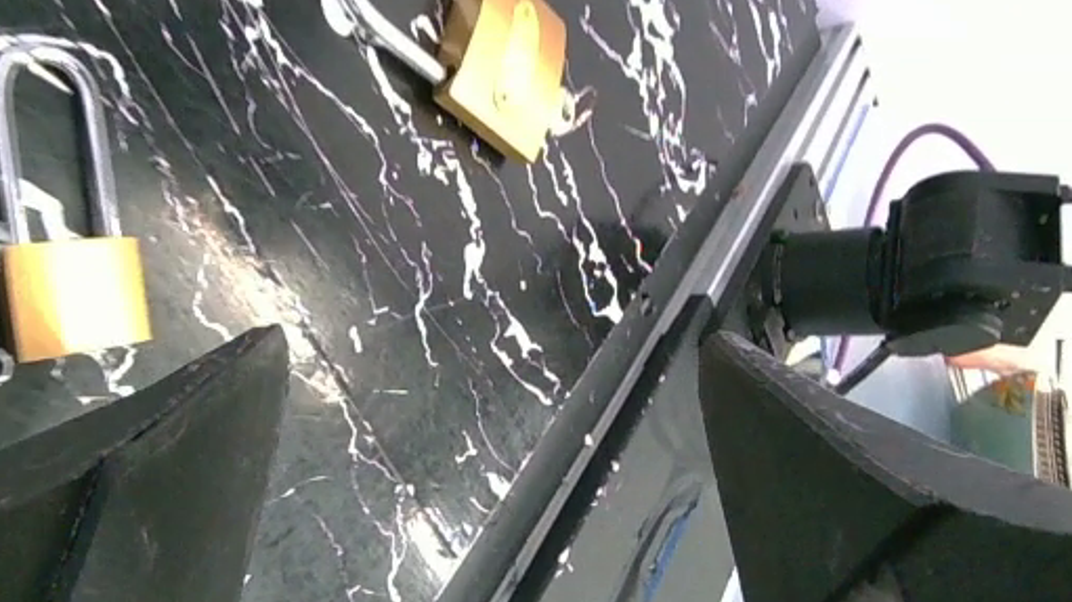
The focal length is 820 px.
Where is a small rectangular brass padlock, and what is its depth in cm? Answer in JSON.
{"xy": [74, 292], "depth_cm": 18.4}
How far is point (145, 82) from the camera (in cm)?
21.4
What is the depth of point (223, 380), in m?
0.116
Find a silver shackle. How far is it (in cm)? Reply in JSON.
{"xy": [378, 30], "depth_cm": 27.1}
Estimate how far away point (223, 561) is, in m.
0.116
